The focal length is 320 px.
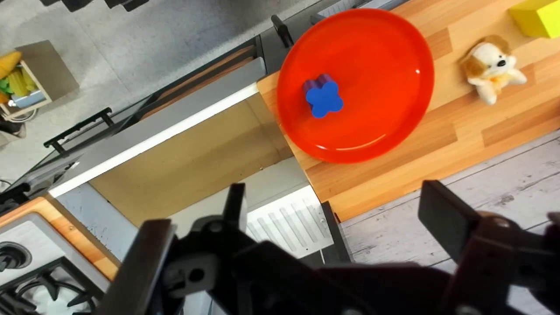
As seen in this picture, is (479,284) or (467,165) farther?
(467,165)

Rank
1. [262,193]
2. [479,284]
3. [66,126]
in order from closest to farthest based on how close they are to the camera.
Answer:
[479,284] < [262,193] < [66,126]

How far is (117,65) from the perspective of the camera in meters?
0.92

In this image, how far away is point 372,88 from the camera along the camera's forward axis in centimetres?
36.6

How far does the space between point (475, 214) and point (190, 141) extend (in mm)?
439

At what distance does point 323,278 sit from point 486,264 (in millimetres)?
46

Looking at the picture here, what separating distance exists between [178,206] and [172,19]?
563mm

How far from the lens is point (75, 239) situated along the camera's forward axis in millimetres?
514

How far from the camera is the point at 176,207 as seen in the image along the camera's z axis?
570 millimetres

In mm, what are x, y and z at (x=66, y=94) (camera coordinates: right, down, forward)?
(-631, -187, 950)

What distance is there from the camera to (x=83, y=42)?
0.89 meters

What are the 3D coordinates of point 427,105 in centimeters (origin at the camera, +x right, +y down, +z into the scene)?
(16.1, -5.7, 35.2)

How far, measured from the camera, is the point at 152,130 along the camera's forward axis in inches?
18.10

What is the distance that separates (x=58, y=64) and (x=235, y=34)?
1.609ft

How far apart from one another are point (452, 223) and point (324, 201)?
30.2cm

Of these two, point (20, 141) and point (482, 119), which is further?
point (20, 141)

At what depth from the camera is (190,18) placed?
0.87 meters

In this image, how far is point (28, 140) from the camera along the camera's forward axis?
100.8cm

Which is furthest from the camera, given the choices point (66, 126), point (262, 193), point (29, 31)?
point (66, 126)

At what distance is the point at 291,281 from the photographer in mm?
81

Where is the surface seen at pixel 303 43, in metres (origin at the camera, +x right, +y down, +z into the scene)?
(0.025, -0.122, 0.341)

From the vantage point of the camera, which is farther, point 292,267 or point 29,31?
point 29,31

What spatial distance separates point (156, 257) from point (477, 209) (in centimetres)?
38.6
